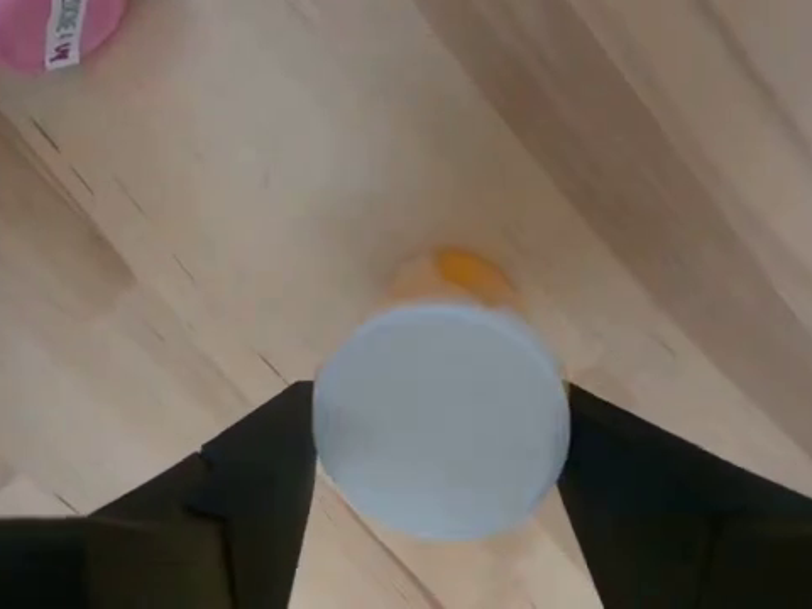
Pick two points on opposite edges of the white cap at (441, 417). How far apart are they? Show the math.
Actual size: about 4.0 cm
Edges: (441, 305), (441, 538)
Apparent size = 538 - 305 = 233 px
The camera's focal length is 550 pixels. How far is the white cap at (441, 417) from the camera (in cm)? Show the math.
Distance = focal length * actual size / apparent size = 550 * 4.0 / 233 = 9.4 cm
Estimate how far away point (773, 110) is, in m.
0.13
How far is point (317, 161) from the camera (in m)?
0.15
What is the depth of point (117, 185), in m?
0.16
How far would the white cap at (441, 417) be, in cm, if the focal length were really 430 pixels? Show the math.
Distance = focal length * actual size / apparent size = 430 * 4.0 / 233 = 7.4 cm
